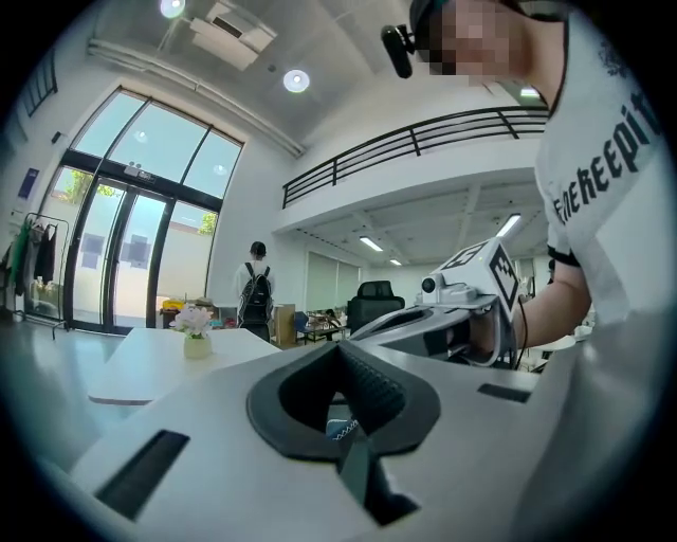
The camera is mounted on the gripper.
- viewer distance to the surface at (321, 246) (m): 4.97
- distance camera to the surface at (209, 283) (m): 2.50
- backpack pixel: (254, 292)
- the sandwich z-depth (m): Can't see any sandwich.
